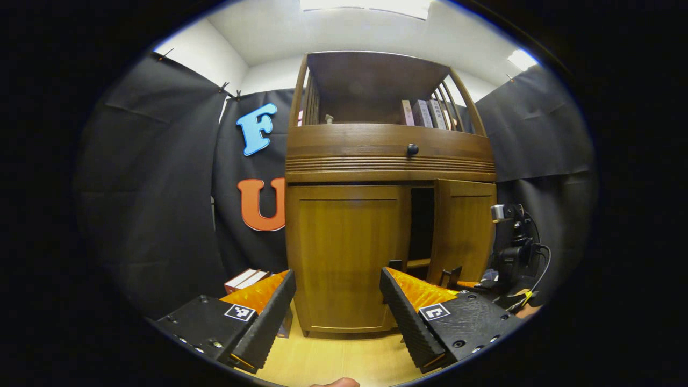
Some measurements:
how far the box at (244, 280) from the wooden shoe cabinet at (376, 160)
approx. 53.6 cm
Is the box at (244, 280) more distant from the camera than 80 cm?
no
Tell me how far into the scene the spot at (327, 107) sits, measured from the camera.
approx. 80.2 cm
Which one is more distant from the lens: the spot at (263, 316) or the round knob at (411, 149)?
the round knob at (411, 149)
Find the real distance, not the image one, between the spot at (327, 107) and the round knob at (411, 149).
approx. 65.6 cm
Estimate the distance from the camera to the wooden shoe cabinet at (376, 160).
approx. 36.2 cm
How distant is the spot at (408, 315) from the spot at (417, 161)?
approx. 35.9 cm
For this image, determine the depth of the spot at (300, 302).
approx. 36.8 cm
